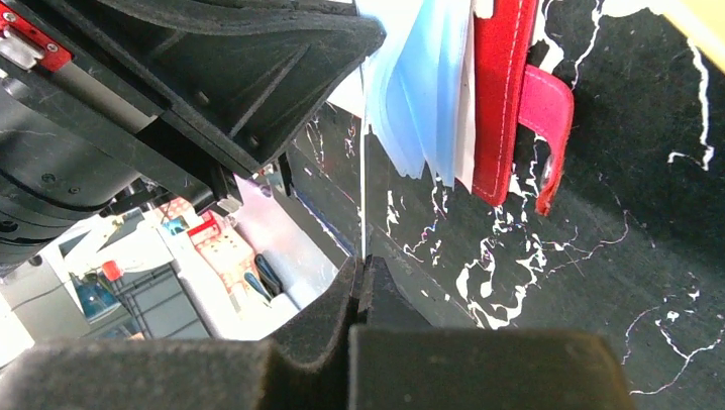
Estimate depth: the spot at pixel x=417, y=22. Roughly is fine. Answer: approx. 6 inches
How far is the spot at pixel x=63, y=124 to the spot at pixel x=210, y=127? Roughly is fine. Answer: approx. 2 inches
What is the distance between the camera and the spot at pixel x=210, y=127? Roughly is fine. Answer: approx. 6 inches
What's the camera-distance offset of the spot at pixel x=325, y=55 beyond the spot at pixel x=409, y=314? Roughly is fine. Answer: approx. 4 inches
